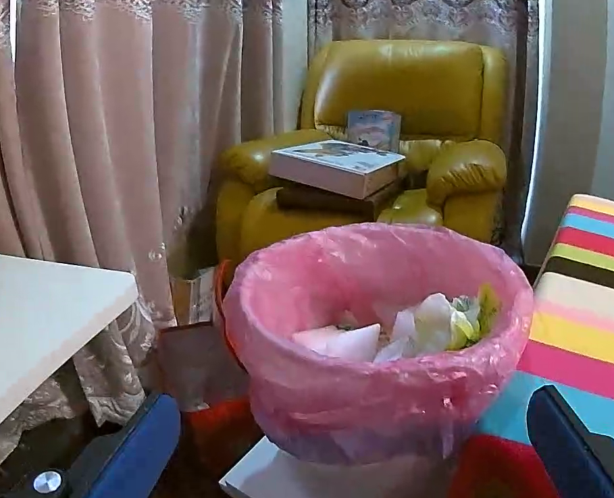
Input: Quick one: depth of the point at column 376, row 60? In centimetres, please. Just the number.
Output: 157.5
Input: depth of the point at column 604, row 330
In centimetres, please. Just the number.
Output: 29.6
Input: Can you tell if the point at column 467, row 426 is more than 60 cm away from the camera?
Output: No
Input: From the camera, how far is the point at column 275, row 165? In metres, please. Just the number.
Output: 1.186
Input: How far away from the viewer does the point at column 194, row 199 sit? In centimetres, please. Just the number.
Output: 141.4
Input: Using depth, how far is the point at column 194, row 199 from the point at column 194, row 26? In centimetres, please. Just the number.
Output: 59.0
